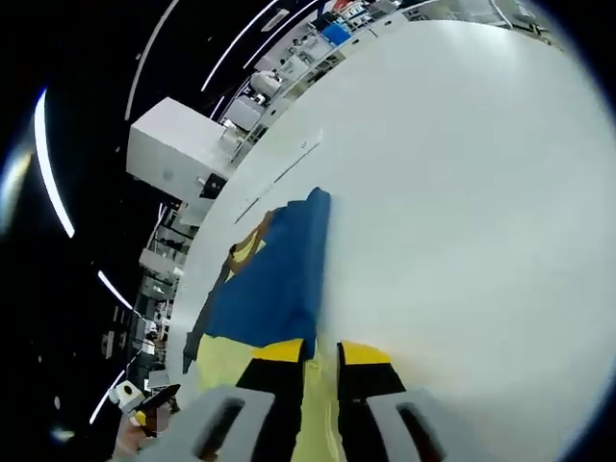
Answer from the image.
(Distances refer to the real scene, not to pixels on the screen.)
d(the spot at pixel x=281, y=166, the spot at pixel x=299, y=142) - 62 mm
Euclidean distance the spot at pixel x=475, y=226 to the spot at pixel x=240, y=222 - 454 mm
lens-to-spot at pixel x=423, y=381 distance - 76 mm
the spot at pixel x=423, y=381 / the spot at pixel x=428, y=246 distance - 76 mm
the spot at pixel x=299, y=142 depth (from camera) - 371 mm
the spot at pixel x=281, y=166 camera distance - 384 mm
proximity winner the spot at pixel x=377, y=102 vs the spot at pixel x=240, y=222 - the spot at pixel x=377, y=102
